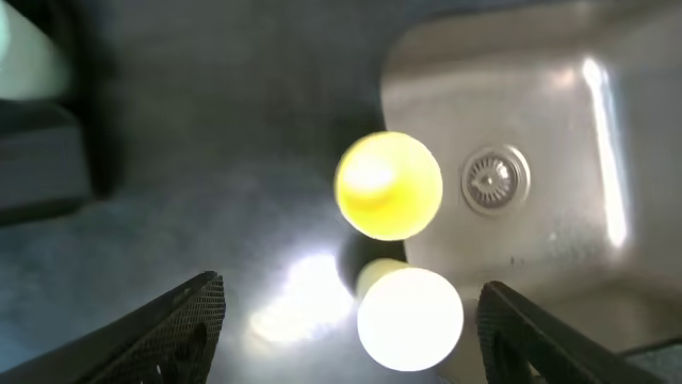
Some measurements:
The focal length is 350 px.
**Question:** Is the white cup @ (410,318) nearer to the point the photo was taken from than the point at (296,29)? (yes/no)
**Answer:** yes

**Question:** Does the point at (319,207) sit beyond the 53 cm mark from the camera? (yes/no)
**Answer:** no

